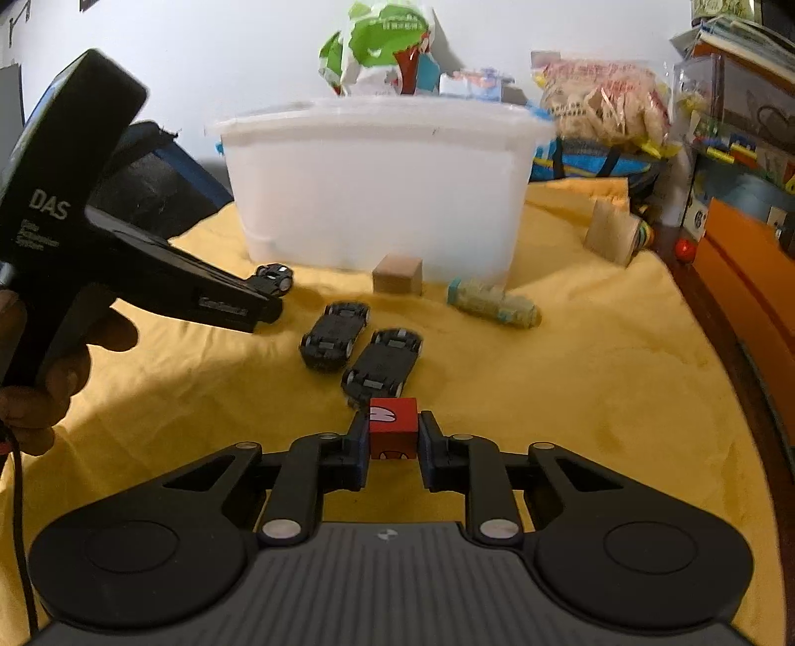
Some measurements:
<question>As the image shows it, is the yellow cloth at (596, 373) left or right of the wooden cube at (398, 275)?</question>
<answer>right</answer>
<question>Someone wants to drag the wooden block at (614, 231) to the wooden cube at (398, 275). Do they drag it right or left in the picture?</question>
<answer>left</answer>
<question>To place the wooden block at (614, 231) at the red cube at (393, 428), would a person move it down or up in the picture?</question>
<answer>down</answer>
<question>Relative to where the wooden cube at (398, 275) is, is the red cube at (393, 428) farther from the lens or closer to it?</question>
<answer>closer</answer>
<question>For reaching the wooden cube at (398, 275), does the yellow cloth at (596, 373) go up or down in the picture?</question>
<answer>up</answer>
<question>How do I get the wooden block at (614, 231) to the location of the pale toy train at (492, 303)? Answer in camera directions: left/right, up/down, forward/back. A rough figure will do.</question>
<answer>left by 169 millimetres, then down by 88 millimetres, then back by 88 millimetres</answer>
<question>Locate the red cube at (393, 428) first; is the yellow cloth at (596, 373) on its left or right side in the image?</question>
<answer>right</answer>
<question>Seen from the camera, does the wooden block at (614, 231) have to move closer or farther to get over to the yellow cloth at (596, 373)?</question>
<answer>closer</answer>
